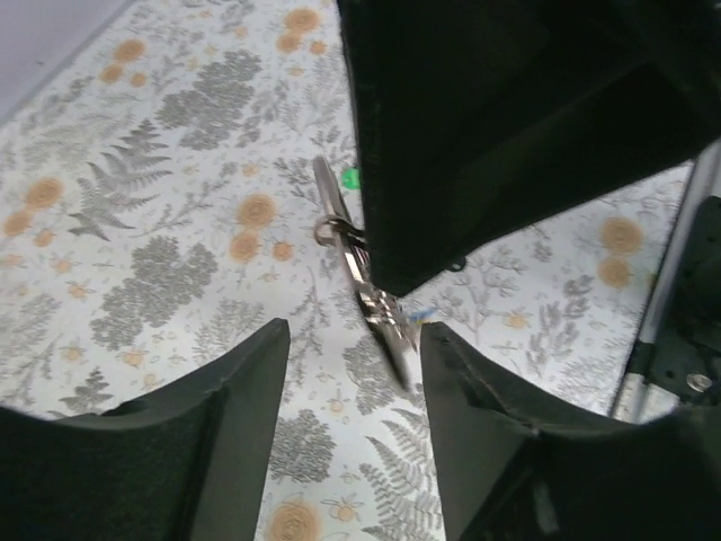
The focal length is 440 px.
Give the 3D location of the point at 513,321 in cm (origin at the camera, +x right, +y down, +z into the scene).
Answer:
(13.3, 4.0, 38.7)

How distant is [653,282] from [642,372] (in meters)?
0.087

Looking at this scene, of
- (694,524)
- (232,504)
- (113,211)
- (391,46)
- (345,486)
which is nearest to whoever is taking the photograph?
(694,524)

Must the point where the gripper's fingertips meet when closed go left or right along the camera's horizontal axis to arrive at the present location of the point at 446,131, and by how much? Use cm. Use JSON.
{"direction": "right", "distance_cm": 1.9}

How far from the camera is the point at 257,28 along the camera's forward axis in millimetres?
549

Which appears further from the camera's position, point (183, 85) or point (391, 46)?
point (183, 85)

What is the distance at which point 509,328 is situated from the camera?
1.264ft

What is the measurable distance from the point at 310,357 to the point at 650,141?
0.337 metres

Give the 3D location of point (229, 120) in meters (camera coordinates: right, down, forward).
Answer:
(-0.151, -0.177, 0.493)

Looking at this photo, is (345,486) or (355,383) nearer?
(345,486)

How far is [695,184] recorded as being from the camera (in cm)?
43.0

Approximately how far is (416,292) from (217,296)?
0.185 metres

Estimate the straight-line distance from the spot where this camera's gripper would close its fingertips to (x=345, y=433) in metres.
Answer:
0.236

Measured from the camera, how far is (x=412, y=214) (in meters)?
0.095

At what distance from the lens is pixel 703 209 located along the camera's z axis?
1.350 feet

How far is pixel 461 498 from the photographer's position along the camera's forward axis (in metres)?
0.093

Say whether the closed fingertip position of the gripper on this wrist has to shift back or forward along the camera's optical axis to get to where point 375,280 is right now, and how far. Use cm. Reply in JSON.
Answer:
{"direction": "back", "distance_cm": 3.7}

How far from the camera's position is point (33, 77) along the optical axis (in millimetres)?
535

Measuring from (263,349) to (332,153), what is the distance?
0.386m

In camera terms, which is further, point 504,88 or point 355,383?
point 355,383

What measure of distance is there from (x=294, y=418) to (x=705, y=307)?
35.9 cm

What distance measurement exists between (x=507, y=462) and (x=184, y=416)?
0.050 metres

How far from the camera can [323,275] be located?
1.356 feet

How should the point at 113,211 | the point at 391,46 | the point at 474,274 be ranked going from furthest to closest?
the point at 113,211, the point at 474,274, the point at 391,46

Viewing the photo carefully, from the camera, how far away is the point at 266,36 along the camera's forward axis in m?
0.542

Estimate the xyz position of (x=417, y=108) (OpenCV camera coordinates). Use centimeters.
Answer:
(0.9, -2.9, 7.5)

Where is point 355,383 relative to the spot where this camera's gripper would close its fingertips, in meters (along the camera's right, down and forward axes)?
(-0.003, 0.073, 0.224)
